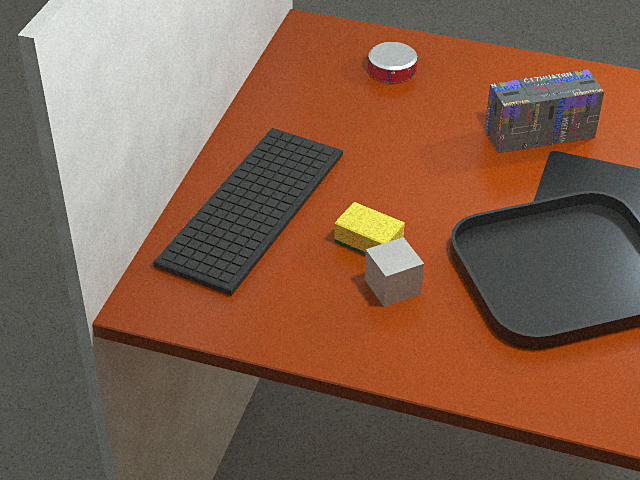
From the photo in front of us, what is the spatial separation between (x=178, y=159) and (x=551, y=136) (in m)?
0.602

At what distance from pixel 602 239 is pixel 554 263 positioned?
0.309ft

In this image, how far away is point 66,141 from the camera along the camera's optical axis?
145.0cm

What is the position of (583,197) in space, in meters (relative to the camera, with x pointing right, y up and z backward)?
(0.402, 0.065, -1.814)

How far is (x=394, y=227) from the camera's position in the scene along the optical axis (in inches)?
68.19

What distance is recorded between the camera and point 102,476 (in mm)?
2416

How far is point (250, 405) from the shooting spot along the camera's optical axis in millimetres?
2552

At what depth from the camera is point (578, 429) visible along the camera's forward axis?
1512 mm

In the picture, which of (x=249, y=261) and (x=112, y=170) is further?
(x=249, y=261)

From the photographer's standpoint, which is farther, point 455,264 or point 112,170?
point 455,264

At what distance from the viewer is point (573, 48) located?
11.686ft

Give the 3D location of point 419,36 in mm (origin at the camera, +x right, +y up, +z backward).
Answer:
(182, 372, -2175)

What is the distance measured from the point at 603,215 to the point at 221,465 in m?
1.023

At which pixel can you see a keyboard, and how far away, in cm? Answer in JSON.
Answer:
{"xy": [248, 211], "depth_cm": 179.2}

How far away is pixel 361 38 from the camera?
2170mm

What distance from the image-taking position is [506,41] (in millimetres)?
3589

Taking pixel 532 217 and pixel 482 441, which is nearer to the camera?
pixel 532 217

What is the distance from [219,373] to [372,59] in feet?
2.236

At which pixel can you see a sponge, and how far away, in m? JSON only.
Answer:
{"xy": [366, 228], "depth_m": 1.730}
